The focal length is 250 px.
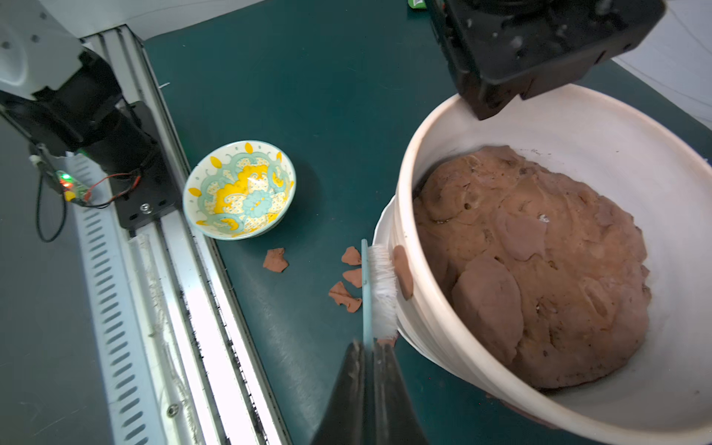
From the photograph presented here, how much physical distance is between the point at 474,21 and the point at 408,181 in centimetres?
7.9

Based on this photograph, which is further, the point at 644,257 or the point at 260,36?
the point at 260,36

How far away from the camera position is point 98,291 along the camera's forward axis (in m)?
0.296

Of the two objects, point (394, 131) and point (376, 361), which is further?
point (394, 131)

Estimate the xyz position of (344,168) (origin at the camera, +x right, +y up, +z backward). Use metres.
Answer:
(-0.023, 0.069, -0.371)

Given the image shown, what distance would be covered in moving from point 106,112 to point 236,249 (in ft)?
0.639

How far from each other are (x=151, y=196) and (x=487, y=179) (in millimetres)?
411

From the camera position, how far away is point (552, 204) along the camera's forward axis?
0.202m

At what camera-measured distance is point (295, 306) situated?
29.3 cm

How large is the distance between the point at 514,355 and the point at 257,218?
0.301 meters

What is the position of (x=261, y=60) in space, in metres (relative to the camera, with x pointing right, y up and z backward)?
(-0.185, 0.276, -0.468)

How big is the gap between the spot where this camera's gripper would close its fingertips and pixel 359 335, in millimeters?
199

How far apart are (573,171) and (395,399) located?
0.252 m

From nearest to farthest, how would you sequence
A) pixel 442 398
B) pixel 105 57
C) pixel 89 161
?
1. pixel 442 398
2. pixel 89 161
3. pixel 105 57

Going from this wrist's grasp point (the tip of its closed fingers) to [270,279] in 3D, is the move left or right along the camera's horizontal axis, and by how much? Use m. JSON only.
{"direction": "left", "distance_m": 0.111}

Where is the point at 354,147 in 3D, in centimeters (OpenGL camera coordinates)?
(-0.9, 10.2, -38.7)

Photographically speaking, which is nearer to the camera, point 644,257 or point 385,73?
point 644,257

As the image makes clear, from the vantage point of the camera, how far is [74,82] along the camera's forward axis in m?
0.237

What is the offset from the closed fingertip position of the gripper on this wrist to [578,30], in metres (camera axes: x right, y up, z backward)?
(0.093, 0.126, -0.012)

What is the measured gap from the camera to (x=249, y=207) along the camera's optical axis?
0.336 meters

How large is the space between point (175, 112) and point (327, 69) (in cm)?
26.7

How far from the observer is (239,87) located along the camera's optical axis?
43.9 cm

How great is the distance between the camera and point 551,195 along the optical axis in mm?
206

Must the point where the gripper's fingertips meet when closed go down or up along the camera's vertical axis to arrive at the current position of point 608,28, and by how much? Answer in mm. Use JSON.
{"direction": "up", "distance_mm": 125}

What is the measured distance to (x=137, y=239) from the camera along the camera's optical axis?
1.052 feet

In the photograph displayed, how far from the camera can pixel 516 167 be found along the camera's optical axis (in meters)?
0.220

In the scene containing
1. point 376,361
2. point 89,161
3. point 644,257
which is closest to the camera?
point 376,361
